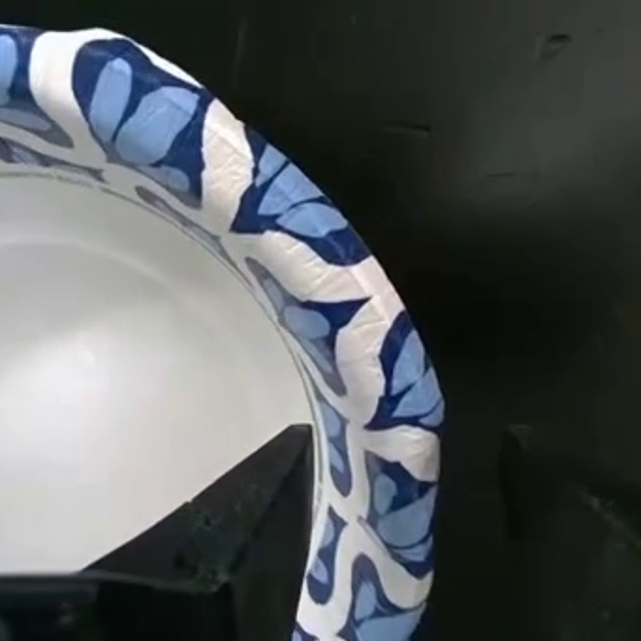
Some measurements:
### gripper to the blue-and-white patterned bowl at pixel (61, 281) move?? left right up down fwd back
Approximately 85 millimeters to the left, 18 millimeters up and 55 millimeters forward.

